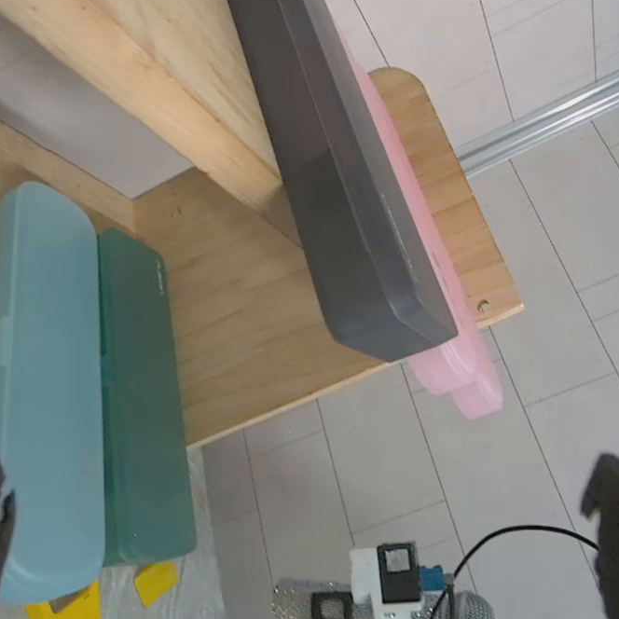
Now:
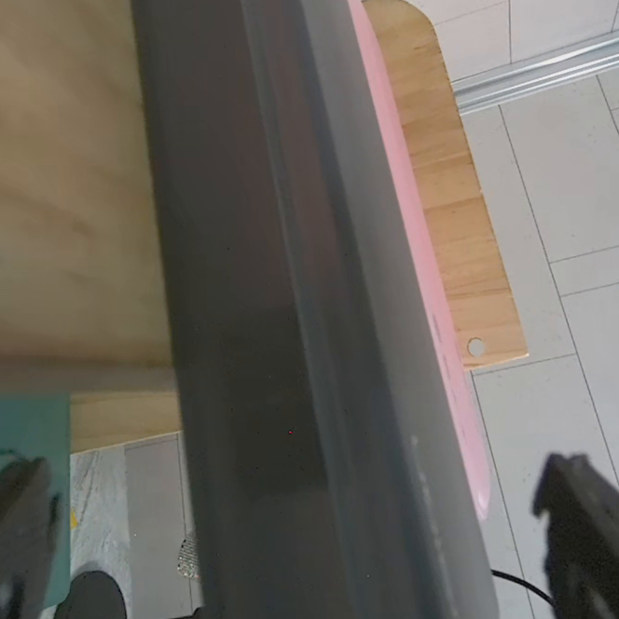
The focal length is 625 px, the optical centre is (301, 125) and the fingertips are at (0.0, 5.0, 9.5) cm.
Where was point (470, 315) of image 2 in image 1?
[476, 283]
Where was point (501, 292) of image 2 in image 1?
[496, 263]
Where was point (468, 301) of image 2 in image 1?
[473, 273]
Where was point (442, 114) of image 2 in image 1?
[438, 144]
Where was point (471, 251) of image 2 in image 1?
[471, 237]
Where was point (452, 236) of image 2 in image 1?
[456, 228]
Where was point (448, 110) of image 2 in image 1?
[444, 144]
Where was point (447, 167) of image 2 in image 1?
[446, 180]
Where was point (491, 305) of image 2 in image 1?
[490, 274]
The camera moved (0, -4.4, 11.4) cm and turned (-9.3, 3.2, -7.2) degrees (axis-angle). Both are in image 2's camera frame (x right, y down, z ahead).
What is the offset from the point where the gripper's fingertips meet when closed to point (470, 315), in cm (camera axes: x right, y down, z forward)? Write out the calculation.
In image 1: (476, 283)
Lens distortion: small
Without the rotation = (476, 283) rotated by (9.3, -3.2, 7.2) degrees = (420, 195)
Parallax in y = 195 - 315 = -120 px
Pixels from centre = 195 - 125 = 70 px
Depth = (focal length * move down - pixels from centre * move ahead) / parallax = (625 * (-4.4) - 70 * 11.4) / (-120) = (-2750 - 798) / (-120) = -3548 / (-120) = 29.6 cm
Right of the camera: about 8.0 cm
Down from the camera: about 8.4 cm
From the fingertips = (right, down, depth) - fingertips = (8.0, 8.4, 29.6) - (0.0, 5.0, 9.5) = (8.0, 3.4, 20.1) cm
Would closing now pinch that exact spot? no
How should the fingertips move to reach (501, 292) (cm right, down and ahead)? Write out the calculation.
In image 1: (496, 263)
Lens distortion: small
Without the rotation = (496, 263) rotated by (9.3, -3.2, 7.2) degrees = (442, 179)
Parallax in y = 179 - 292 = -113 px
Pixels from centre = 179 - 125 = 54 px
Depth = (focal length * move down - pixels from centre * move ahead) / parallax = (625 * (-4.4) - 54 * 11.4) / (-113) = (-2750 - 615.6) / (-113) = -3365.6 / (-113) = 29.8 cm
Right of the camera: about 9.5 cm
Down from the camera: about 7.4 cm
From the fingertips = (right, down, depth) - fingertips = (9.5, 7.4, 29.8) - (0.0, 5.0, 9.5) = (9.5, 2.4, 20.3) cm
Would closing now pinch that exact spot? no
